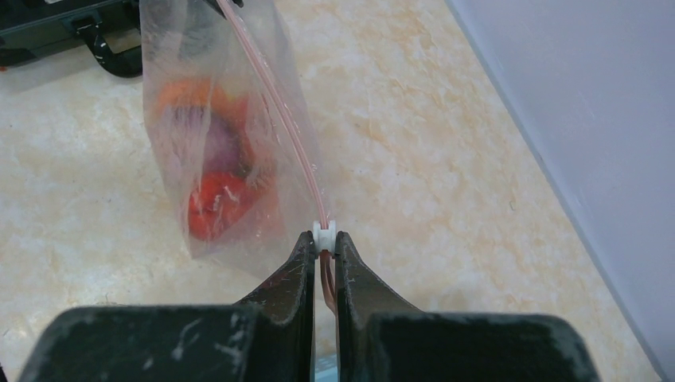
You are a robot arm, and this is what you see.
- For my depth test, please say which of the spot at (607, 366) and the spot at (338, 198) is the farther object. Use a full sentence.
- When the spot at (607, 366) and the spot at (338, 198) are compared by camera distance, the farther is the spot at (607, 366).
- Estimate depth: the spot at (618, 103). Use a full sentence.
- The spot at (618, 103) has a depth from the camera of 18.1 in.
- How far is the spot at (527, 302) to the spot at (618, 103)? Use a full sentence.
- The straight-line distance between the spot at (527, 302) and the spot at (618, 103) is 11.8 in.
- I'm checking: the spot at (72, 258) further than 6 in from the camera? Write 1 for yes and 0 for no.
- 1
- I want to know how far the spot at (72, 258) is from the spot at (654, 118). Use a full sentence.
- As the crow flies, the spot at (72, 258) to the spot at (654, 118) is 27.4 in.
